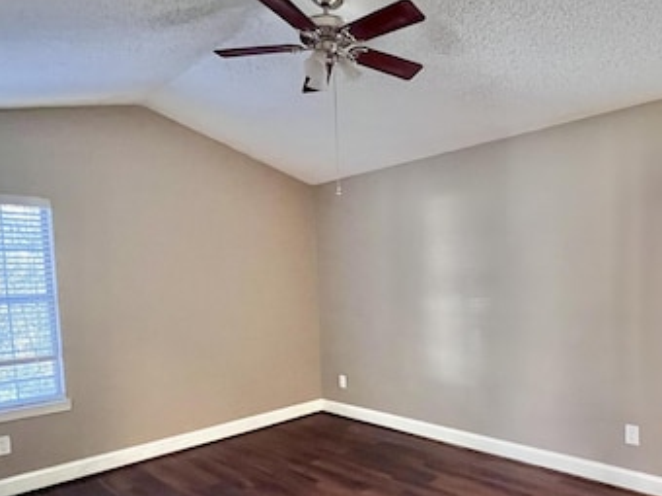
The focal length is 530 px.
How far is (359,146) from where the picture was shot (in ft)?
14.8

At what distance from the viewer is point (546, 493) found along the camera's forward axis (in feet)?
10.5

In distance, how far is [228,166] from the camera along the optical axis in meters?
5.03

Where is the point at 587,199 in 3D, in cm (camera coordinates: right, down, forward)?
(171, -31, 345)

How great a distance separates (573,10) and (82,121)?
11.3ft

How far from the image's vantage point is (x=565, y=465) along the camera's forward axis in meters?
3.48

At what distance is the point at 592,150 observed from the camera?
3.43 m

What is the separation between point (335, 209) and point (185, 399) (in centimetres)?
228

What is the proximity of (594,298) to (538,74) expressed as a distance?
4.84ft

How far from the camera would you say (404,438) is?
4514mm

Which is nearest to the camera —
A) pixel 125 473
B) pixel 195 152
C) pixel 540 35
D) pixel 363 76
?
pixel 540 35

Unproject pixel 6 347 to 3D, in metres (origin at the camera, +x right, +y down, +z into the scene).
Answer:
(-2.22, 0.72, 3.88)

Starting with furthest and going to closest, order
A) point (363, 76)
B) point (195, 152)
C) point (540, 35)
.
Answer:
point (195, 152) > point (363, 76) > point (540, 35)

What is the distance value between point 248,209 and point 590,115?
302 centimetres

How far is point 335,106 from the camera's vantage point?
12.7 feet

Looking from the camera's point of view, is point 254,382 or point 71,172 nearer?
point 71,172

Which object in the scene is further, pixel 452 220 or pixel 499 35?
pixel 452 220

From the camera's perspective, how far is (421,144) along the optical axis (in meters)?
4.30

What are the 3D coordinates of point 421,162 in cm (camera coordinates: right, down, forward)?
(79, -70, 458)

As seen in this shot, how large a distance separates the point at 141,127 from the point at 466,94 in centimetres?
261

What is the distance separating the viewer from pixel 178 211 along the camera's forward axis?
469 centimetres

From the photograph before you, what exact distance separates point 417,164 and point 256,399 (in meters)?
2.65

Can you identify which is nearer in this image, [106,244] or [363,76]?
[363,76]
